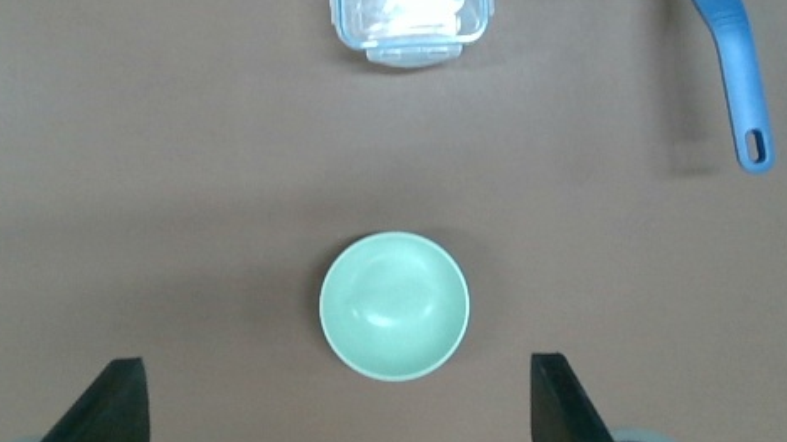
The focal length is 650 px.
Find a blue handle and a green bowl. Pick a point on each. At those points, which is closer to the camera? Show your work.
Blue handle: pixel (720, 5), depth: about 56.2 cm
Green bowl: pixel (396, 291), depth: about 63.2 cm
Comparison: 56.2 < 63.2
Closer: blue handle
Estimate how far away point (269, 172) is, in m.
0.634
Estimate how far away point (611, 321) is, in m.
0.639
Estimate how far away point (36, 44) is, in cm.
62.8
